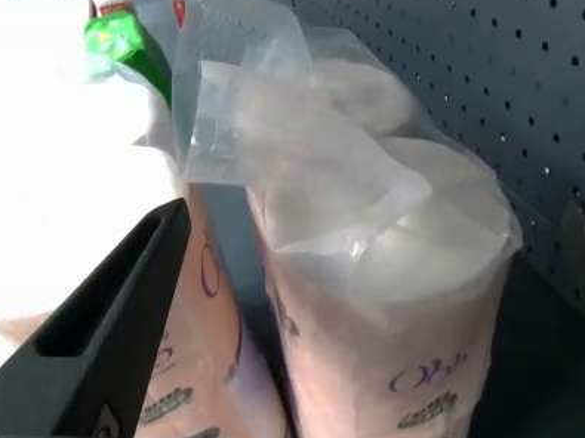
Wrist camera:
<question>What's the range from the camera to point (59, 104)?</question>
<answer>21.1 centimetres.</answer>
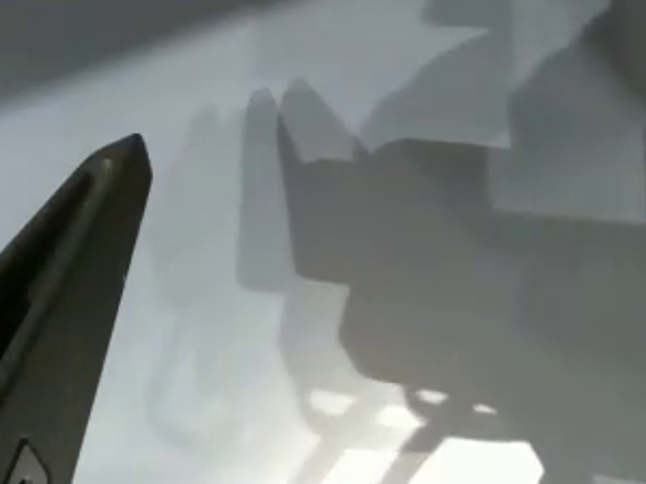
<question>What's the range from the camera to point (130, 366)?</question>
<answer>19.0 centimetres.</answer>
